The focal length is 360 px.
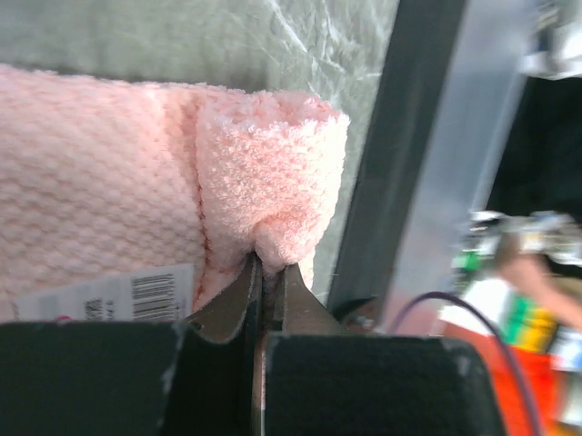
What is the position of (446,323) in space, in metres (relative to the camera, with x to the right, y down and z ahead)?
(0.503, 0.332, 1.132)

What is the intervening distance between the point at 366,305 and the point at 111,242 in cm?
24.4

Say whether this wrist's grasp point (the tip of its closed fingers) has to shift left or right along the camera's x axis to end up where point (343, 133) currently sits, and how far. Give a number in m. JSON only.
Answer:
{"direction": "right", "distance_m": 0.024}

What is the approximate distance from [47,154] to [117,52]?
3.6 cm

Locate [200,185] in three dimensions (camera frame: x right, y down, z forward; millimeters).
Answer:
(-30, -12, 121)

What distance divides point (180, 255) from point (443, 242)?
467mm

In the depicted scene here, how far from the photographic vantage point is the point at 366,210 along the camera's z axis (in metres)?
0.269

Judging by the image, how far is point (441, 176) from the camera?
397mm

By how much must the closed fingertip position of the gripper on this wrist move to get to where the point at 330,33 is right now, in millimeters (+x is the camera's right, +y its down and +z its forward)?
(26, -111, 27)

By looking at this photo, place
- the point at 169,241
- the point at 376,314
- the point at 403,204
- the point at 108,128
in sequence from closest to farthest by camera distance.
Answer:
the point at 108,128 → the point at 169,241 → the point at 403,204 → the point at 376,314

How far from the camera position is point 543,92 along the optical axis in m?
0.764

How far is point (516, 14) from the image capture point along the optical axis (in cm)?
45.0

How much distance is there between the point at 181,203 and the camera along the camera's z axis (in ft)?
0.389

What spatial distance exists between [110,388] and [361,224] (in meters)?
0.249

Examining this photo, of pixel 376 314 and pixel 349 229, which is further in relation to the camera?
pixel 376 314

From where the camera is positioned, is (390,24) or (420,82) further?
(420,82)

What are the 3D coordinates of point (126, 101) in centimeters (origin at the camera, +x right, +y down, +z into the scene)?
(-4.6, -3.4, 10.1)

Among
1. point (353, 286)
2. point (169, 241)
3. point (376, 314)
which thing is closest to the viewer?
point (169, 241)

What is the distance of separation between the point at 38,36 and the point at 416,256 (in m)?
0.401

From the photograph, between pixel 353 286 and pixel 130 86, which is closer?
pixel 130 86

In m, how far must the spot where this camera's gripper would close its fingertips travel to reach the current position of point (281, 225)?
0.032

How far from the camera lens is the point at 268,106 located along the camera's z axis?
0.114m

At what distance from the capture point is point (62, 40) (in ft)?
0.299

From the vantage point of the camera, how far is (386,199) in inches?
11.30

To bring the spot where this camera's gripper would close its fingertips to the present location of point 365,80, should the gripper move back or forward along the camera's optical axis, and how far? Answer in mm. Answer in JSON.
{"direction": "forward", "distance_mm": 65}

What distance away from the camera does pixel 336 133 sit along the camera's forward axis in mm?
115
